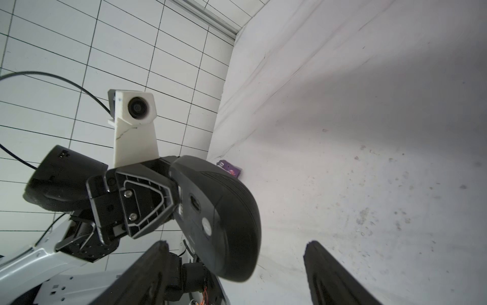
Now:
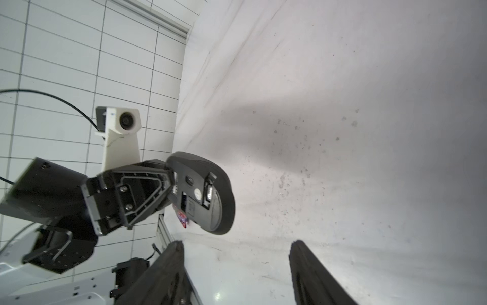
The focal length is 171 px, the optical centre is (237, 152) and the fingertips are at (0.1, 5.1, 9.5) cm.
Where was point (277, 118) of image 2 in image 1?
[361, 143]
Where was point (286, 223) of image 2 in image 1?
[365, 266]
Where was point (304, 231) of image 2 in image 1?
[395, 284]
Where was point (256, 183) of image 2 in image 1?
[321, 209]
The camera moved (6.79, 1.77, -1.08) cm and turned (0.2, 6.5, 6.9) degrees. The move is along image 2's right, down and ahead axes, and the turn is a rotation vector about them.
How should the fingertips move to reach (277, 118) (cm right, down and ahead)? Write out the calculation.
Same point in image 1: (361, 143)
Lens distortion: small
Corrected for the turn = (361, 143) rotated by (-0.2, -6.5, -6.9) degrees = (332, 132)
Shift in x = 332 - 277 = 55 px
Pixels from centre = 332 - 237 = 95 px
Depth = (focal length * move right - pixels from centre * move ahead) / shift = (171 * 6.79 - 95 * (-1.08)) / 55 = (1161.09 - (-102.6)) / 55 = 1263.69 / 55 = 23.0 cm
Right of the camera ≈ 5.5 cm
Down from the camera ≈ -4.3 cm
From the fingertips = (right, down, depth) - fingertips = (5.5, -4.3, 23.0) - (0.1, 5.1, 9.5) = (5.4, -9.4, 13.5) cm
Between the fingers? no
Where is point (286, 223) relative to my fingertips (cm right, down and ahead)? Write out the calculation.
Same point in image 1: (365, 266)
Lens distortion: small
Corrected for the turn = (365, 266) rotated by (-0.2, -6.5, -6.9) degrees = (349, 244)
Shift in x = 349 - 286 = 63 px
Pixels from centre = 349 - 237 = 112 px
Depth = (focal length * move right - pixels from centre * move ahead) / shift = (171 * 6.79 - 112 * (-1.08)) / 63 = (1161.09 - (-120.96)) / 63 = 1282.05 / 63 = 20.3 cm
Right of the camera ≈ 5.9 cm
Down from the camera ≈ 7.8 cm
From the fingertips = (right, down, depth) - fingertips = (5.9, 7.8, 20.3) - (0.1, 5.1, 9.5) = (5.8, 2.7, 10.8) cm
Between the fingers? no
